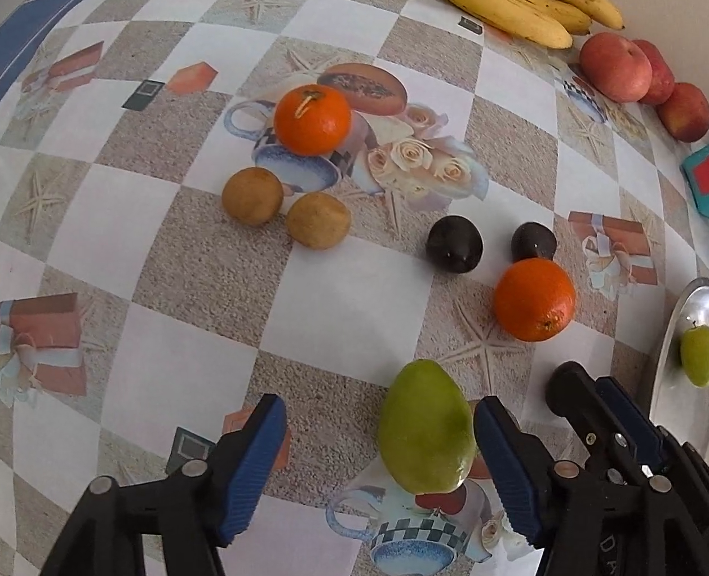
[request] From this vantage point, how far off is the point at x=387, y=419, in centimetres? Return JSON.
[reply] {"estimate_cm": 12.3}
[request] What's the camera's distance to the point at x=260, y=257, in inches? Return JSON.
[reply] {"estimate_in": 5.9}
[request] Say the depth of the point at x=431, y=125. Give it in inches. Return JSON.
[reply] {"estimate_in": 7.0}
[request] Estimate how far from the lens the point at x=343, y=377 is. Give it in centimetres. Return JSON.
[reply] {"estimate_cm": 14.5}
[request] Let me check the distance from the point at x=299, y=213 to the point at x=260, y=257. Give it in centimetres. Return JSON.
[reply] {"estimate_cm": 2.9}
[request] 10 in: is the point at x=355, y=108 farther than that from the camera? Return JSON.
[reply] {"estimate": false}
